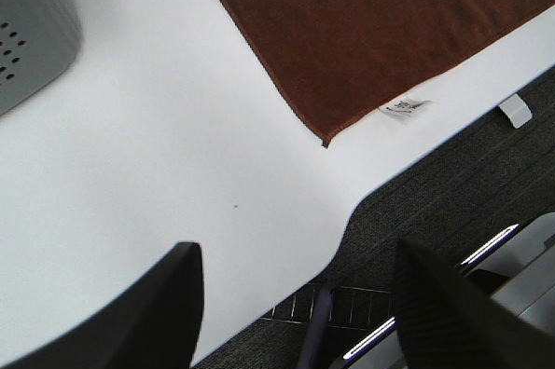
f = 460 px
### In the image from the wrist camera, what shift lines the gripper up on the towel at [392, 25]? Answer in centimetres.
8.2 centimetres right and 3.6 centimetres up to line up with the towel at [392, 25].

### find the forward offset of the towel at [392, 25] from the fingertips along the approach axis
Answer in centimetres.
The towel at [392, 25] is 28.6 centimetres ahead.

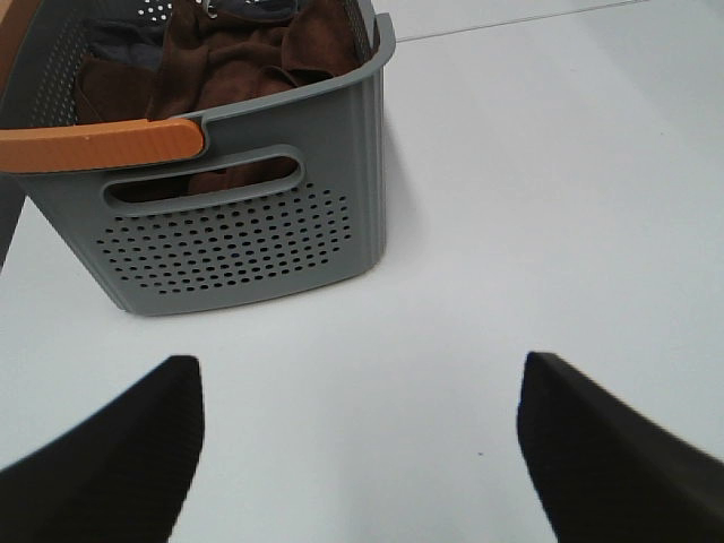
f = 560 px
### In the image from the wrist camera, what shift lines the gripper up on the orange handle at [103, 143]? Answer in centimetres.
13.4 centimetres left and 1.8 centimetres up to line up with the orange handle at [103, 143].

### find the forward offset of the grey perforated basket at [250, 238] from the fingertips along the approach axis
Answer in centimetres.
The grey perforated basket at [250, 238] is 26.2 centimetres ahead.

